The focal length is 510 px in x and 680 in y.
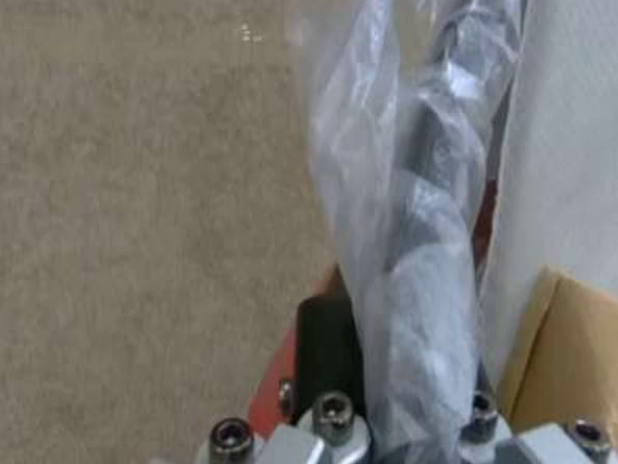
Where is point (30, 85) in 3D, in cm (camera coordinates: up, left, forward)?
(9.8, 25.1, 47.7)

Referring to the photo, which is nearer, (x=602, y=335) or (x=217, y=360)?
(x=602, y=335)

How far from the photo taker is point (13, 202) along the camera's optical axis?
42.9 centimetres

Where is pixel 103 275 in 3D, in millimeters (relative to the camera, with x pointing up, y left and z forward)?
(-27, 168, 423)

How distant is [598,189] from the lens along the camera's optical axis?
0.361 ft

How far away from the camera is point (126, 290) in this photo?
42.2 cm

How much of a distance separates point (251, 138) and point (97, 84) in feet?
0.480

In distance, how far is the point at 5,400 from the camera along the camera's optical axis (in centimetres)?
37.0

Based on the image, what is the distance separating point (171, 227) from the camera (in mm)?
453

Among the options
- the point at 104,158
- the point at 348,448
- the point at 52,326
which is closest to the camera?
the point at 348,448

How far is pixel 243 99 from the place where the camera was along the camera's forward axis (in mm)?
527

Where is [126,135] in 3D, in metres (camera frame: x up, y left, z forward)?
(0.065, 0.166, 0.479)

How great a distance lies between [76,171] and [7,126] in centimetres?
6.6

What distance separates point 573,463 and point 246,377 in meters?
0.359

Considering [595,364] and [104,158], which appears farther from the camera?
[104,158]

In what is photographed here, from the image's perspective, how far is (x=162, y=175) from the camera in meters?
0.471

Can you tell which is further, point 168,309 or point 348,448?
point 168,309

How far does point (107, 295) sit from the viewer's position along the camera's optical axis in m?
0.416

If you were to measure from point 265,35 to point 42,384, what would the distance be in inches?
13.53

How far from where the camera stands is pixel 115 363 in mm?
397

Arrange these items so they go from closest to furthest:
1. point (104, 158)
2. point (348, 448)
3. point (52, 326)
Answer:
point (348, 448) → point (52, 326) → point (104, 158)

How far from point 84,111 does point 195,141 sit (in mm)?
101

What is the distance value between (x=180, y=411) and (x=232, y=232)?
129mm
